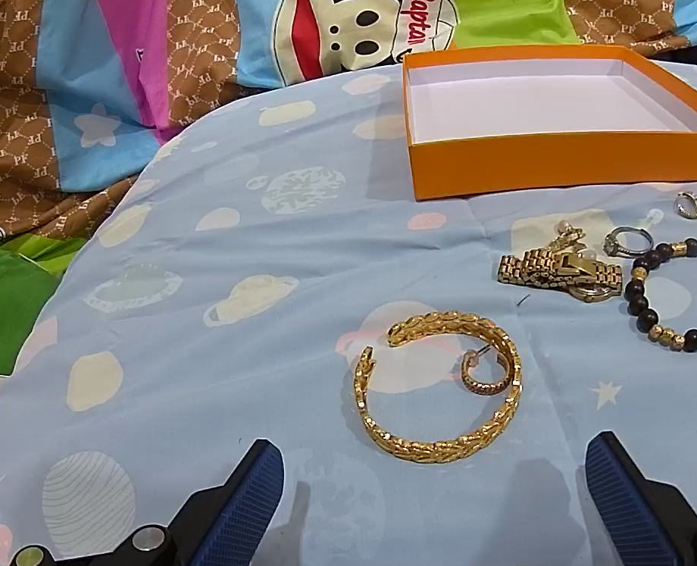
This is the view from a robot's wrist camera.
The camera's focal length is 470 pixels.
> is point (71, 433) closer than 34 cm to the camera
yes
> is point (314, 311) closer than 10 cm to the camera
no
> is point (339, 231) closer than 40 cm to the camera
yes
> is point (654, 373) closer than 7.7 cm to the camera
no
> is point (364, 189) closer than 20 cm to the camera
no
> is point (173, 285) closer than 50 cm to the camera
yes
